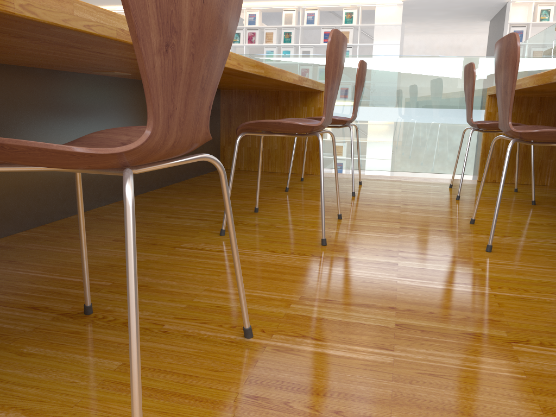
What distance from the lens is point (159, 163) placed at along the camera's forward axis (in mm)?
745

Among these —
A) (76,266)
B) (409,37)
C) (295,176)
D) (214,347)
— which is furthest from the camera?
(409,37)

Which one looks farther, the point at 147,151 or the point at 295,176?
the point at 295,176

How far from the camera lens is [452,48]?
12.1 metres

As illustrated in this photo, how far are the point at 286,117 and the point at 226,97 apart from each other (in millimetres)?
454

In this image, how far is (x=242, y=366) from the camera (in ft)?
2.76

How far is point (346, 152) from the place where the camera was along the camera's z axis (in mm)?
3350

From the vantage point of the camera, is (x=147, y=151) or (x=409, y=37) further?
(x=409, y=37)

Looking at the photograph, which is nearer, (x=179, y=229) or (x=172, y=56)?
(x=172, y=56)

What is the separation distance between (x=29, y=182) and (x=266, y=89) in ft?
5.76

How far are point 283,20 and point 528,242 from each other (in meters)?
8.17

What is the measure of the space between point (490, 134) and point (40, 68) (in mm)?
2622

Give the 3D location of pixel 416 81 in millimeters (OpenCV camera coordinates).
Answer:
(916, -841, 3180)

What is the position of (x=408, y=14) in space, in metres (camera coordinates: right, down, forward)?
(2.62, -3.89, 9.67)

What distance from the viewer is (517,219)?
2.07 m

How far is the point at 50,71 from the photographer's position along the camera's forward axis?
1737mm

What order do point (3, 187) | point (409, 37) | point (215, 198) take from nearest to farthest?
point (3, 187), point (215, 198), point (409, 37)

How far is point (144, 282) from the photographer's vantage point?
123 centimetres

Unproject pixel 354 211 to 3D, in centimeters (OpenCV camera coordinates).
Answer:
(34, 1, 215)

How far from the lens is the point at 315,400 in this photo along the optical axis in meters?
0.75

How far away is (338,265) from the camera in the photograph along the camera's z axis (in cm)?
140

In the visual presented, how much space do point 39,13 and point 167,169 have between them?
1.99 metres

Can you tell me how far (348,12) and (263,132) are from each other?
25.5 feet
